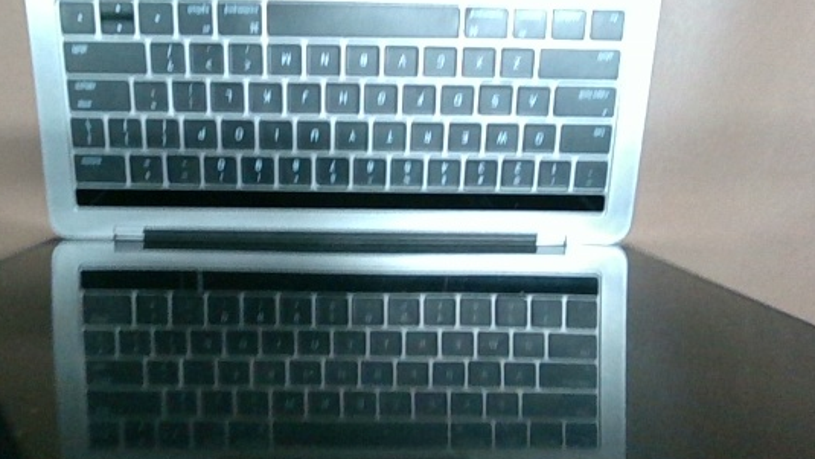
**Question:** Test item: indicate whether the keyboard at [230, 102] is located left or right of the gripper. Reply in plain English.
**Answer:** Measured against the claw, the keyboard at [230, 102] lies left.

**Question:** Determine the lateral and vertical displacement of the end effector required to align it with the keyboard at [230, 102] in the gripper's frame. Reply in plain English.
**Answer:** The in-plane displacement from the gripper axis to the keyboard at [230, 102] amounts to 4.3 cm to the left and 9.5 cm up.

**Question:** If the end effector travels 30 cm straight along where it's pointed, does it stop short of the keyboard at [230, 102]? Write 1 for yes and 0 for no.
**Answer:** 0

